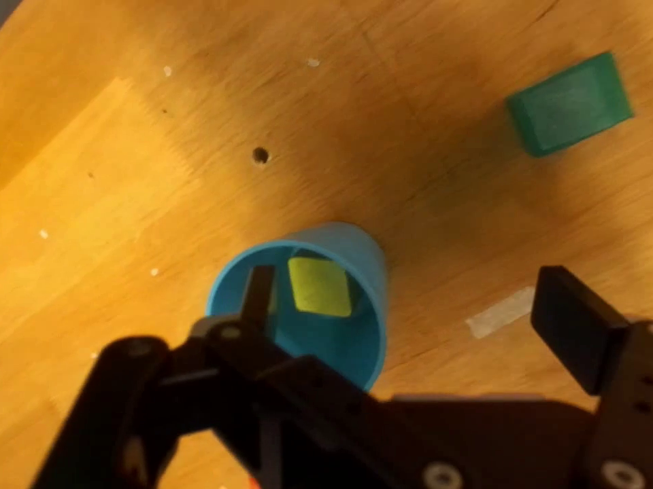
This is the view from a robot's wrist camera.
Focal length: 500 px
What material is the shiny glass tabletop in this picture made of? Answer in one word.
Wood
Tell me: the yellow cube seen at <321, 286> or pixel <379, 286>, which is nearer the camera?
Pixel <379, 286> is in front.
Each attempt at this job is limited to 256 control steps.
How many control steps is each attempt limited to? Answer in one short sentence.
Each attempt is limited to 256 control steps.
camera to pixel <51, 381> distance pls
About 14.0 inches.
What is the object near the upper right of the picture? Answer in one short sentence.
It is a green block.
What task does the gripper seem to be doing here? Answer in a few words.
Putting blocks into a cup
